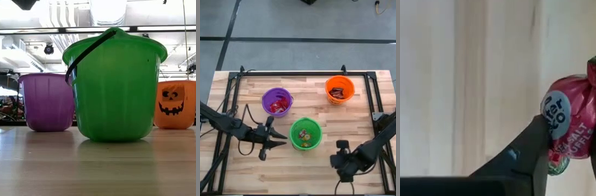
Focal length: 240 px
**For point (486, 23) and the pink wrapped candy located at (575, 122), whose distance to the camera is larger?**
point (486, 23)

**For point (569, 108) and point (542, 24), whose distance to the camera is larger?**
point (542, 24)

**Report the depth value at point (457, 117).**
198 millimeters

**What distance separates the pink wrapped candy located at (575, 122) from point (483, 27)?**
127 millimeters

